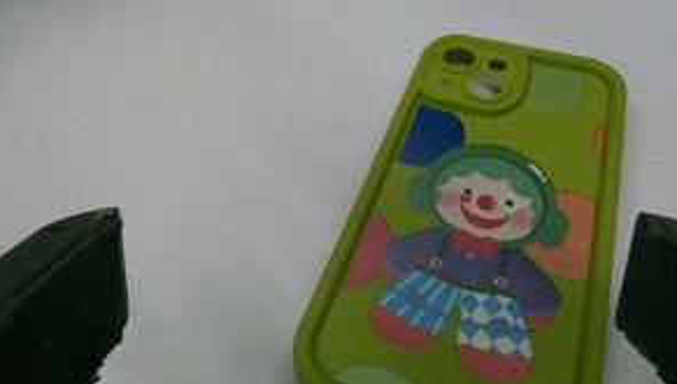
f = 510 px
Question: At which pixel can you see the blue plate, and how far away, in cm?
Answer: blue plate not found

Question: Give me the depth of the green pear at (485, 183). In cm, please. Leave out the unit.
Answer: no green pear in this image

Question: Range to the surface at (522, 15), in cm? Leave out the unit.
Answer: 23.1

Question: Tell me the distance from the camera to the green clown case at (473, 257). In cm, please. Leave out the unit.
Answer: 14.7

